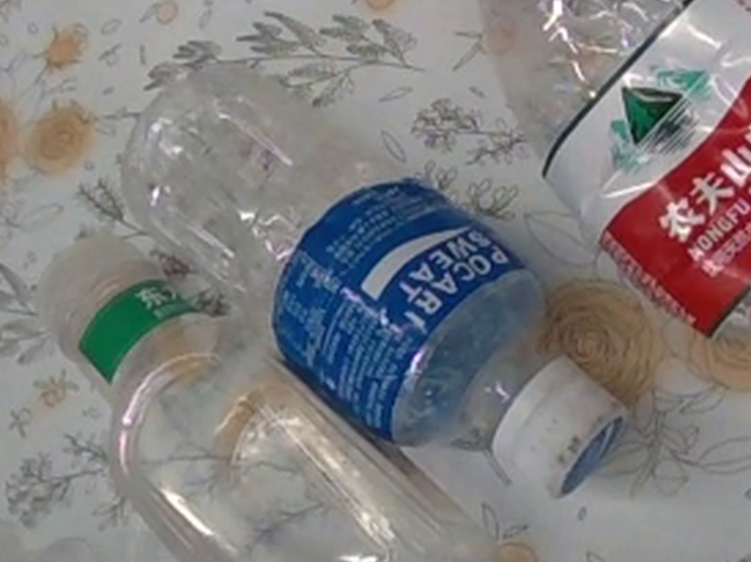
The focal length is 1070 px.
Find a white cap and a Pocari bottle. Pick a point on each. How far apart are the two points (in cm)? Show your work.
White cap: pixel (563, 420), depth ≈ 26.2 cm
Pocari bottle: pixel (404, 308), depth ≈ 26.8 cm
Offset across the image ≈ 4.7 cm
Depth offset = 26.8 − 26.2 = 0.6 cm
Straight-line distance = √(offset across the image² + depth offset²) = √(4.7² + 0.6²) = 4.7 cm
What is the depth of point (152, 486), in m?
0.291
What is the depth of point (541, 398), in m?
0.266
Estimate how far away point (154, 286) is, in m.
0.334
